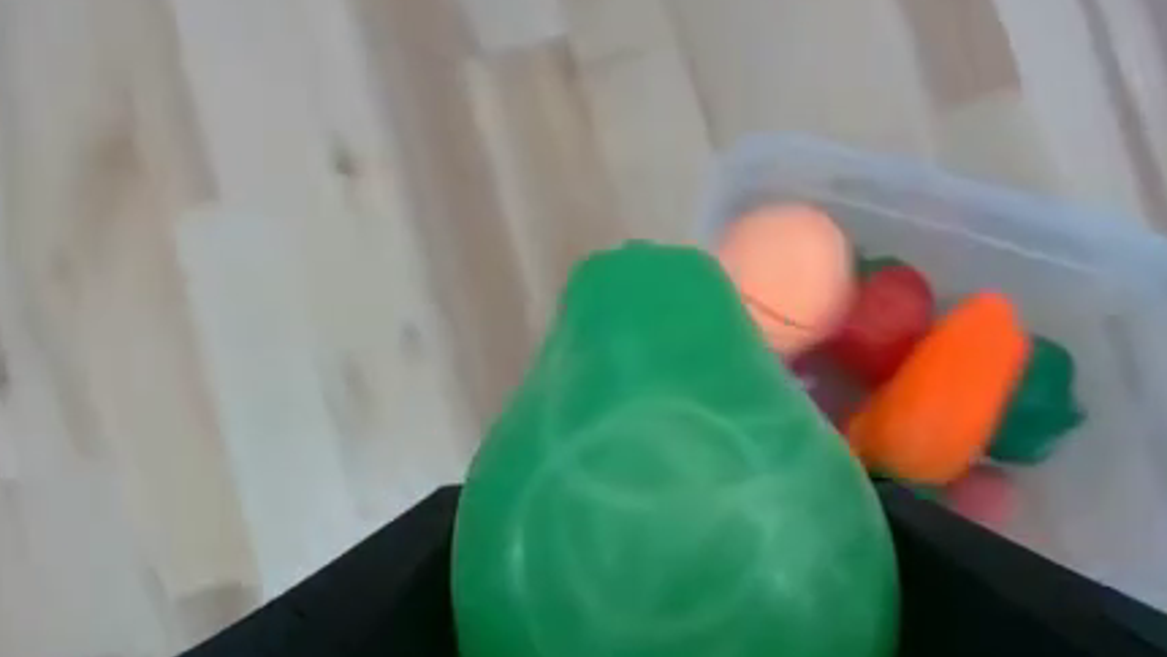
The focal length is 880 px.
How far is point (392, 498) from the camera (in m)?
0.341
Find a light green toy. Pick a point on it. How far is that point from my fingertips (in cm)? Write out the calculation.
Where the fingertips would meet: pixel (657, 522), depth ≈ 11.0 cm
Light green toy: pixel (668, 590), depth ≈ 6.7 cm
Ahead = object depth - fingertip depth = 6.7 - 11.0 = -4.3 cm
Right of the fingertips ≈ -0.3 cm
Down from the fingertips ≈ -0.2 cm
Distance = sqrt(ahead^2 + right^2 + down^2) = sqrt((-4.3)^2 + (-0.3)^2 + (-0.2)^2) = 4.3 cm
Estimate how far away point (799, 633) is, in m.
0.069
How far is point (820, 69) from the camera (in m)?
0.362
